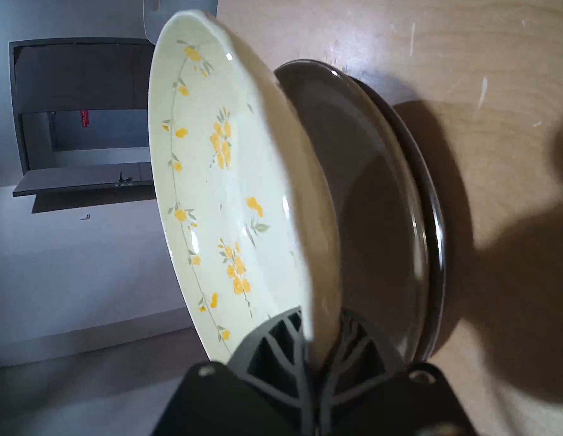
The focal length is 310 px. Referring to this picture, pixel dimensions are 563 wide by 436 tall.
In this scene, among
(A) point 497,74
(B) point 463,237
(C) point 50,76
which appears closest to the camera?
(A) point 497,74

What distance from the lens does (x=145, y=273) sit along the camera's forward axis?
2.022m

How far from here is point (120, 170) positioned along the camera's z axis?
3455 millimetres

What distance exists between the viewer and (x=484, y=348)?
12.8 cm

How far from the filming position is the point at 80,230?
106.68 inches

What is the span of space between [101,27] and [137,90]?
30.31 inches

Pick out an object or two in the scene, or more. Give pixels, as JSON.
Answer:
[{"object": "steel plate", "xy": [436, 245]}]

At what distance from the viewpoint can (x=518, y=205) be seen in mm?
109

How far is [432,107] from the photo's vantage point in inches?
5.61

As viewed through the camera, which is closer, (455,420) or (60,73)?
(455,420)

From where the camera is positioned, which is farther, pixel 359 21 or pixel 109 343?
pixel 109 343

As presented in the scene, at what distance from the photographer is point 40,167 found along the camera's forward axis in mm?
4826

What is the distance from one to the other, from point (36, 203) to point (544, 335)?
3965mm

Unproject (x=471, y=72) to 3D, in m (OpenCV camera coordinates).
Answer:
(0.083, -0.066, 0.121)

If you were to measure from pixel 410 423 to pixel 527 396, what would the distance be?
101 millimetres

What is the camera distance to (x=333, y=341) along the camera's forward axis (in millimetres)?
90

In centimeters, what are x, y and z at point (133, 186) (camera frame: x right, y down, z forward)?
(-153.1, -32.8, 321.2)

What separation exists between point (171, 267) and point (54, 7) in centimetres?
307.4
